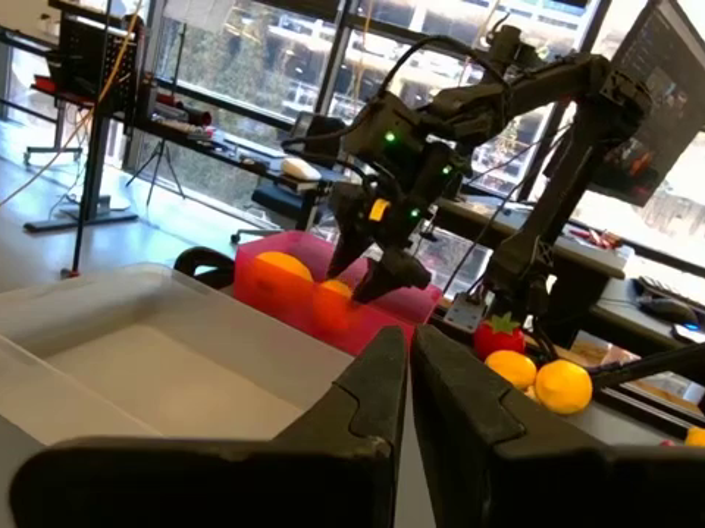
What's the depth to point (72, 47)? Tell me briefly.
=> Point (72, 47) has a depth from the camera of 217.3 cm.
Tell me the distance from the viewpoint to point (345, 295). Use a full sentence.
=> The distance between the camera and point (345, 295) comes out to 56.3 cm.
Could you check which is nearer to the camera, point (442, 473) or point (689, 100)? Tell me briefly.
=> Depth-wise, of point (442, 473) and point (689, 100), the nearer is point (442, 473).
Depth reading at point (248, 81)? Use a full sentence.
=> The distance between the camera and point (248, 81) comes out to 341.7 cm.
